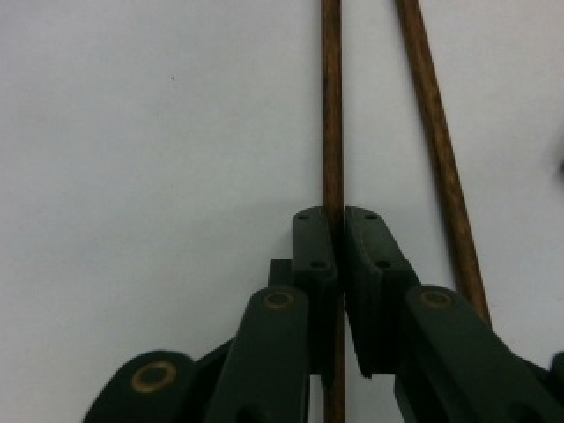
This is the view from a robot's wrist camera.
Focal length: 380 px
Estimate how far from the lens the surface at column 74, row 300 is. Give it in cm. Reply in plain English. The surface at column 74, row 300 has a depth from the camera of 11.1 cm.
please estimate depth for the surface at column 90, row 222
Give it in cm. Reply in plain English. The estimated depth of the surface at column 90, row 222 from the camera is 10.9 cm.
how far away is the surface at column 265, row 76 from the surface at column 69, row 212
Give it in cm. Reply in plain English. The distance separating the surface at column 69, row 212 and the surface at column 265, row 76 is roughly 6.6 cm.
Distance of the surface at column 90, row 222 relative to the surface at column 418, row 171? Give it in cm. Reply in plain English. The distance from the surface at column 418, row 171 to the surface at column 90, row 222 is 9.4 cm.
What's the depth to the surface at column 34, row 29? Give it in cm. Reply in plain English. From the lens, the surface at column 34, row 29 is about 10.5 cm away.
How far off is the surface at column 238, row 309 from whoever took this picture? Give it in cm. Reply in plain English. In camera coordinates, the surface at column 238, row 309 has a depth of 11.2 cm.
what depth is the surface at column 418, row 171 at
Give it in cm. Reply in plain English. In camera coordinates, the surface at column 418, row 171 has a depth of 10.8 cm.
